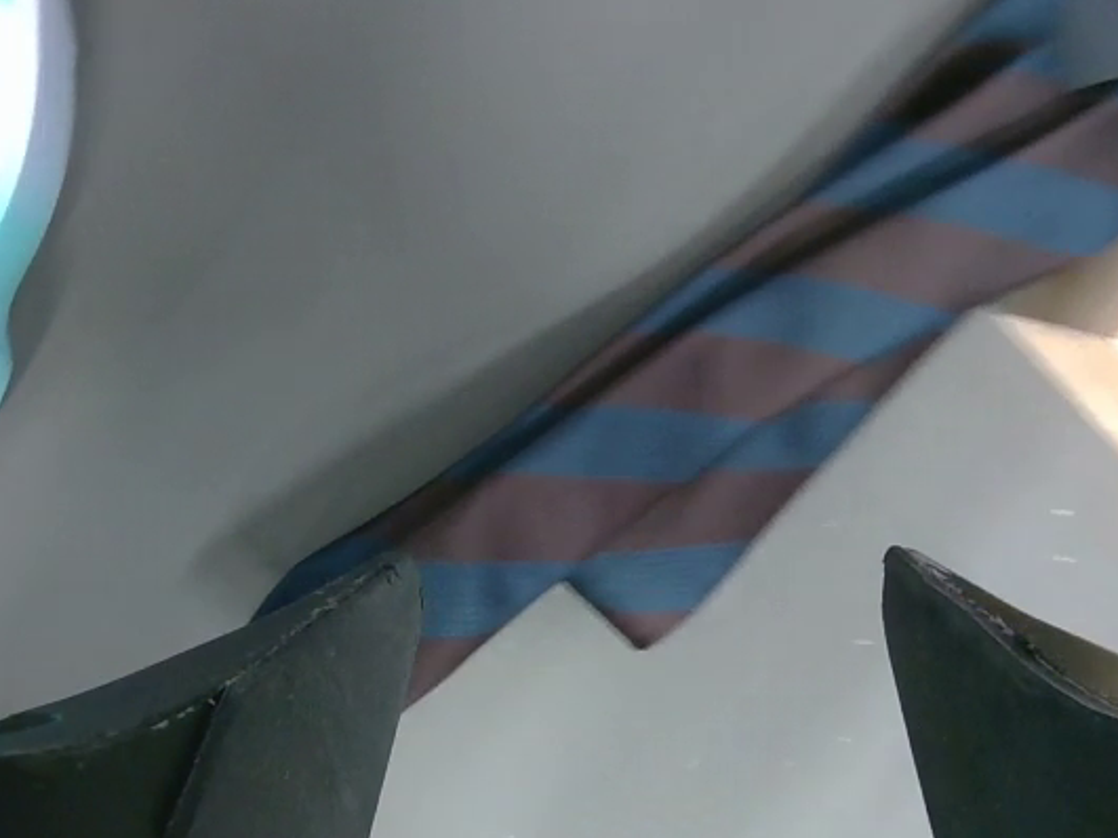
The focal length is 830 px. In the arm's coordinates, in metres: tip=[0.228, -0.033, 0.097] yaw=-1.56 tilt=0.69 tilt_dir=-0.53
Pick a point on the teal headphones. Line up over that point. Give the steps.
Teal headphones: pixel (11, 175)
Where the gripper would land: (555, 474)
Gap right in the image ≈ -0.095 m
Gap up in the image ≈ 0.068 m
Image right, in the arm's axes = (cos(yaw), sin(yaw)) = (cos(-1.56), sin(-1.56)) = (0.011, -1.000)
Image up, in the arm's axes = (-sin(yaw), cos(yaw)) = (1.000, 0.011)
Move = gap right · image right + gap up · image up = -0.095 · (0.011, -1.000) + 0.068 · (1.000, 0.011) = (0.067, 0.096) m
Target = tip + move = (0.228, -0.033) + (0.067, 0.096) = (0.295, 0.063) m
Length of the move = √(0.067² + 0.096²) = 0.117 m
Lined up before the move (within 0.02 m)? 0.117 ≥ 0.02, so no
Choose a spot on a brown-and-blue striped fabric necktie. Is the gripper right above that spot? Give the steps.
Brown-and-blue striped fabric necktie: pixel (634, 485)
Where the gripper would land: (555, 474)
Gap right in the image ≈ 0.021 m
Gap up in the image ≈ -0.006 m
Image right, in the arm's axes = (cos(yaw), sin(yaw)) = (cos(-1.56), sin(-1.56)) = (0.011, -1.000)
Image up, in the arm's axes = (-sin(yaw), cos(yaw)) = (1.000, 0.011)
Move = gap right · image right + gap up · image up = 0.021 · (0.011, -1.000) + (-0.006) · (1.000, 0.011) = (-0.006, -0.021) m
Target = tip + move = (0.228, -0.033) + (-0.006, -0.021) = (0.222, -0.054) m
Length of the move = √((-0.006)² + (-0.021)²) = 0.022 m
Lined up (within 0.02 m)? 0.022 ≥ 0.02, so no
